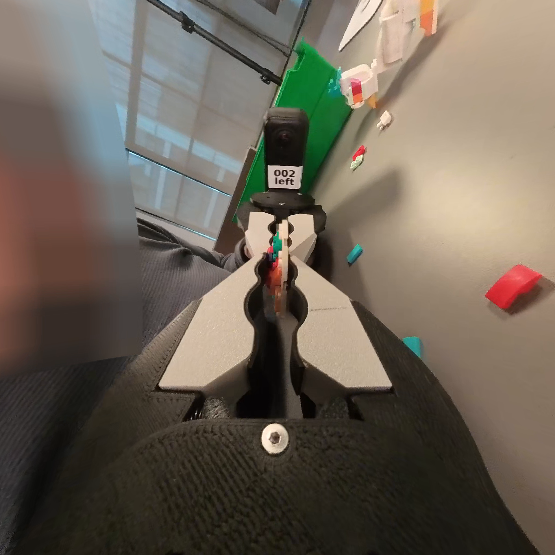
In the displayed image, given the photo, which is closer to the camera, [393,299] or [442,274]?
[442,274]

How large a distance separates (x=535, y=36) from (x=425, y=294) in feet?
0.471

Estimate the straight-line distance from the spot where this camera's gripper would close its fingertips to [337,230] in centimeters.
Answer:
12.7

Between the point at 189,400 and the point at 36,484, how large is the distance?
22.3cm

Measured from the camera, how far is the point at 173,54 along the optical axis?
2254 mm

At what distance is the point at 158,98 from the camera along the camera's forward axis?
2.467 meters

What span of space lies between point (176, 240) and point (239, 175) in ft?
9.018

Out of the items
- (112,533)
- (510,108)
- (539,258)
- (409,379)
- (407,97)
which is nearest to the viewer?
(112,533)

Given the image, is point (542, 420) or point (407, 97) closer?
point (542, 420)

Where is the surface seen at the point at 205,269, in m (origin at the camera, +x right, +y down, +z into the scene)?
(-0.106, -0.011, 0.343)

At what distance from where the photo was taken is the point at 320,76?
0.312 metres

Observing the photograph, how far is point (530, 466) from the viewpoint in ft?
0.242

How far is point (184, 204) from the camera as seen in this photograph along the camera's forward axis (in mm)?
3164

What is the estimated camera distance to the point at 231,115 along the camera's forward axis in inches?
100.79

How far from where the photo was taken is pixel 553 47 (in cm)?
11.1

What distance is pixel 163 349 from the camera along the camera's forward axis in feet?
0.247

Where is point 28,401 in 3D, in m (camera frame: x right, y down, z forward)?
(-0.199, 0.099, 0.186)

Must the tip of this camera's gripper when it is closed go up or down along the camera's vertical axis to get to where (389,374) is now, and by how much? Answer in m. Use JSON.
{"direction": "down", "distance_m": 0.042}

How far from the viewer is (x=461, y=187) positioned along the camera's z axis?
0.131 metres

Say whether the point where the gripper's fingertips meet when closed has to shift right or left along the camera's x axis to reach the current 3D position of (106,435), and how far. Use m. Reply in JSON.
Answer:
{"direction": "left", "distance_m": 0.040}

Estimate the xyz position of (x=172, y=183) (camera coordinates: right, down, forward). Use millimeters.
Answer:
(-1354, -1209, 3001)

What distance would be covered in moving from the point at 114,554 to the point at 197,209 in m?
3.487

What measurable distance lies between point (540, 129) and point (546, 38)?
55mm

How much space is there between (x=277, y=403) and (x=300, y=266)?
187mm

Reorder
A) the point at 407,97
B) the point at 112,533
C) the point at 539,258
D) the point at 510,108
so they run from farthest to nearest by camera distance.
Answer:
the point at 407,97, the point at 510,108, the point at 539,258, the point at 112,533

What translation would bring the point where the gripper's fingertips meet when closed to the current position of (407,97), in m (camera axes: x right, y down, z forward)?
(0.120, -0.152, 0.061)

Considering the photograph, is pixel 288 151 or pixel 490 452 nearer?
pixel 490 452
